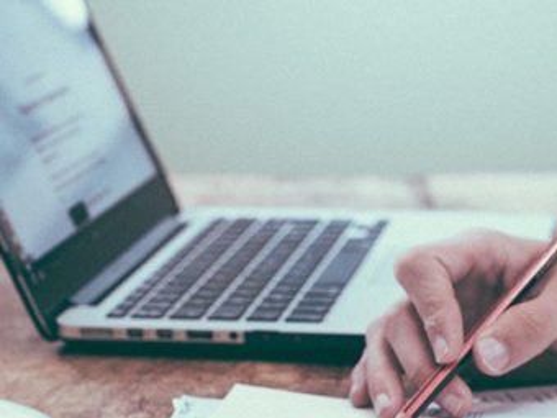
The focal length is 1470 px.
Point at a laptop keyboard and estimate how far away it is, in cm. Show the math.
Position in the image: (253, 271)
Edges: (108, 313), (380, 231)
Span in the image = sqrt((380 - 108)^2 + (313 - 231)^2) = 284 px
True span ≈ 14.0 cm
Depth = focal length * true span / span in the image = 1470 * 14.0 / 284 = 72.5 cm
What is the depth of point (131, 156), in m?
0.817
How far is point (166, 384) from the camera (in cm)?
64.8
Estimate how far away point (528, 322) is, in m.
0.597
